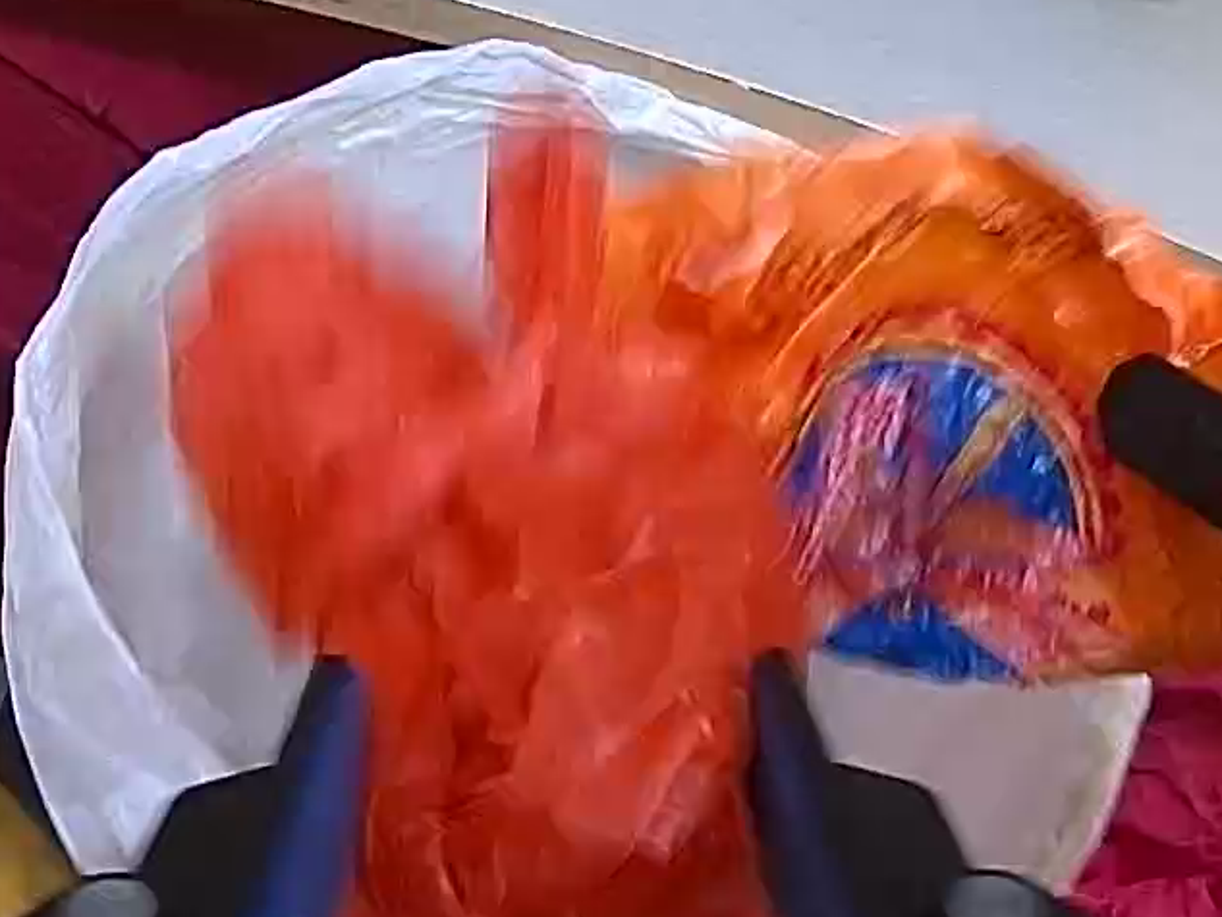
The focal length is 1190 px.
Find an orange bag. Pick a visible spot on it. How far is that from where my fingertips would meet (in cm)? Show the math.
Where the fingertips would meet: pixel (546, 678), depth ≈ 13.1 cm
Orange bag: pixel (914, 315), depth ≈ 18.7 cm
Ahead = object depth − fingertip depth = 18.7 − 13.1 = 5.6 cm
Right of the fingertips ≈ 6.0 cm
Down from the fingertips ≈ -4.3 cm
Total distance = √(ahead² + right² + down²) = √(5.6² + 6.0² + (-4.3)²) = 9.3 cm
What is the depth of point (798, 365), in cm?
18.5
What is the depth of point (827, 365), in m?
0.187
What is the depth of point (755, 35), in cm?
34.6
